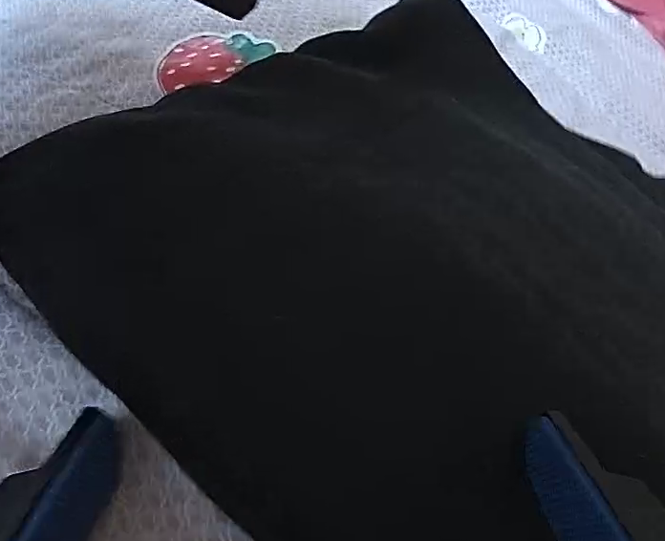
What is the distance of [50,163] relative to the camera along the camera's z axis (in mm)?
129

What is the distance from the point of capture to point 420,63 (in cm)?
21.3

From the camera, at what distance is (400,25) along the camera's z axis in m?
0.22

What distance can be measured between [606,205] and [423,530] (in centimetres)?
13.3

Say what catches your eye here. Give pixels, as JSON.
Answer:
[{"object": "folded black garment", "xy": [424, 306]}]

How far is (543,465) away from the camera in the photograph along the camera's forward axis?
0.345ft

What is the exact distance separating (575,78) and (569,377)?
269 mm

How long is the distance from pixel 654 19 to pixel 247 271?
56.0 centimetres

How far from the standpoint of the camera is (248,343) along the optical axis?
117mm

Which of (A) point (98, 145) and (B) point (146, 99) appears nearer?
(A) point (98, 145)

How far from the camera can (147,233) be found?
0.12m

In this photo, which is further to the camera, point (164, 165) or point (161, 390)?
point (164, 165)

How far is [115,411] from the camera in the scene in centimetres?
11.7

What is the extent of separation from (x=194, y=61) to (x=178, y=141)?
0.318 feet

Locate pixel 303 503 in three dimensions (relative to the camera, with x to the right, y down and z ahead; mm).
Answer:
(-5, 44, 106)

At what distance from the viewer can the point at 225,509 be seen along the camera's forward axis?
4.24 inches

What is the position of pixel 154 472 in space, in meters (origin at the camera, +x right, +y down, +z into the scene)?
(-0.036, 0.041, 0.111)

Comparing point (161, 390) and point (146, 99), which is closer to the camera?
point (161, 390)
